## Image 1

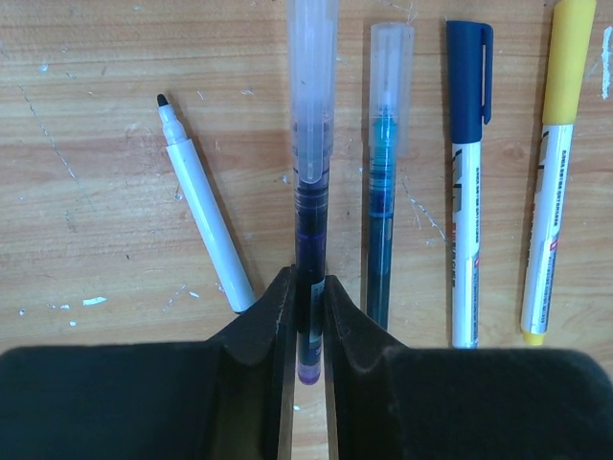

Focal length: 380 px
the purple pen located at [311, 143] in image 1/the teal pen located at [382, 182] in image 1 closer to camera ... The purple pen
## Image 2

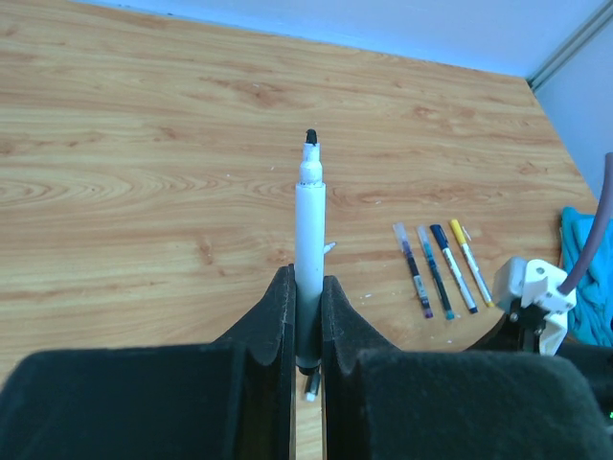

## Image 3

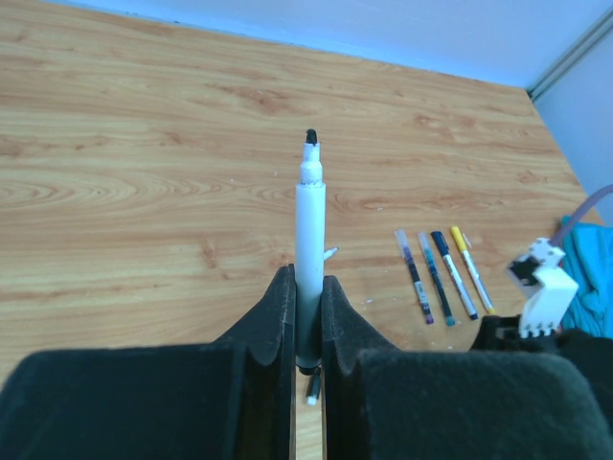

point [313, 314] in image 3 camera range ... 9.9 cm
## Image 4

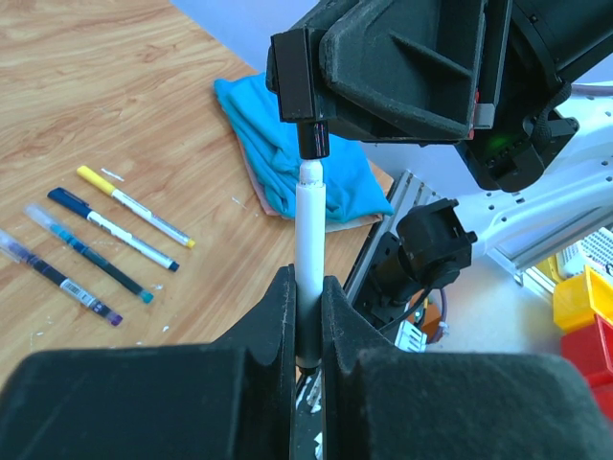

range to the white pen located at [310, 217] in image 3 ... 11.6 cm
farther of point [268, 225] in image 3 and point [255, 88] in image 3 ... Point [255, 88] in image 3
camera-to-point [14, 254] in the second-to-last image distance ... 37.7 cm
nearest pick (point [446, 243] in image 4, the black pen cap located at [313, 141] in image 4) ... The black pen cap located at [313, 141] in image 4
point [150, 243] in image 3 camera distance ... 42.8 cm
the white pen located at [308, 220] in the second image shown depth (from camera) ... 11.2 cm
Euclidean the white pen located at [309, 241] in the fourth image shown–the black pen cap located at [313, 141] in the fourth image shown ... 2.9 cm
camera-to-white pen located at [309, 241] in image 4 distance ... 11.3 cm
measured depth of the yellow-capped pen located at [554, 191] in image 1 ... 14.7 cm
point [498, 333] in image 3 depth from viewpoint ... 32.9 cm
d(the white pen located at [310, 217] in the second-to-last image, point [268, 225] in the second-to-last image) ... 38.0 cm
